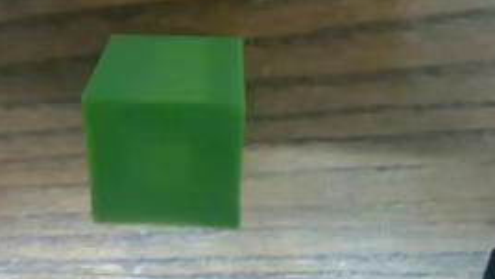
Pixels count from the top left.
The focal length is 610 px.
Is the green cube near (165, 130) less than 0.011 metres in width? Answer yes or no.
no
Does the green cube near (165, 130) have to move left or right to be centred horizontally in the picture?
right
